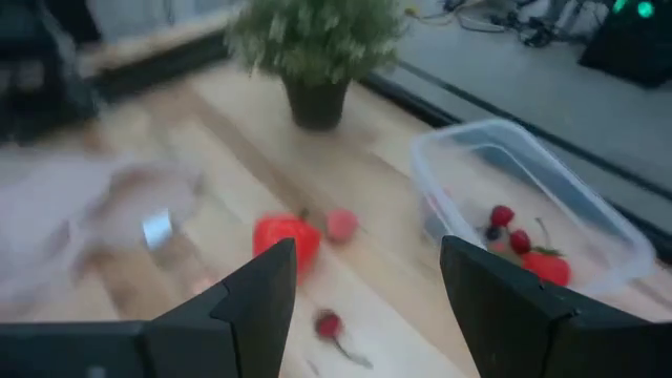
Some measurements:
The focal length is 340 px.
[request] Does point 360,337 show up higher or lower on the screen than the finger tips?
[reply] In the photo, point 360,337 appears lower than the finger tips.
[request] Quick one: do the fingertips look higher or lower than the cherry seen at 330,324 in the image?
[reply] The fingertips are higher in the image.
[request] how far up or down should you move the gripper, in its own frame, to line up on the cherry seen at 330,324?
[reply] The gripper should go 0.139 meters down.
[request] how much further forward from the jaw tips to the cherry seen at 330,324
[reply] About 0.119 meters, forward only.
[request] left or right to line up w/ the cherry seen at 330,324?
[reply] It's left for the cherry seen at 330,324.
